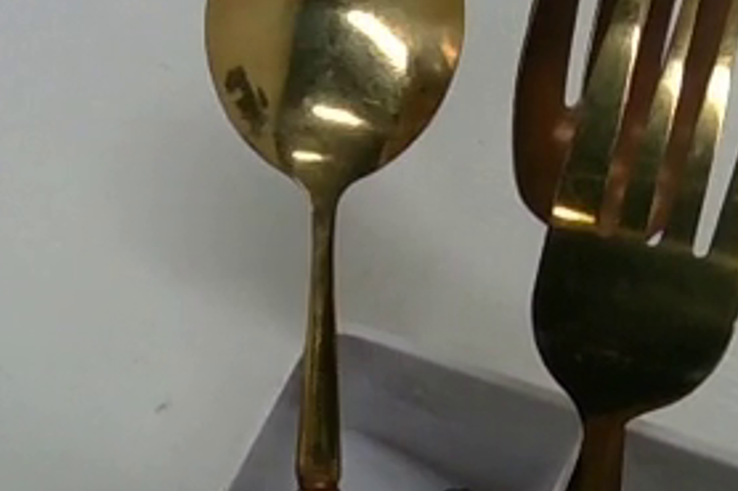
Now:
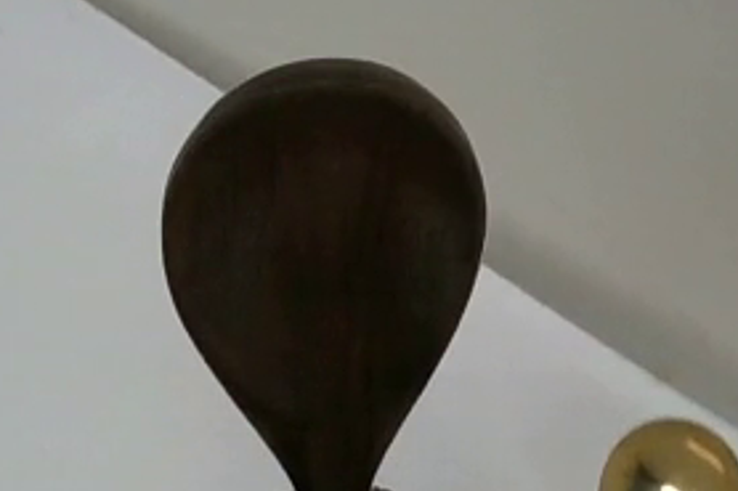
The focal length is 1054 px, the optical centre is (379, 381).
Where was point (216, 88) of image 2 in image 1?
out of view
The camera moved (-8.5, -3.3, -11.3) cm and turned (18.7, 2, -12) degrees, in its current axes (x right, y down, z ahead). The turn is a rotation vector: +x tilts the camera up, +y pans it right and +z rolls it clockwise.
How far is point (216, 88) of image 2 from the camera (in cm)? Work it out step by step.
In image 1: out of view, so can't triangulate
Depth: about 48.7 cm
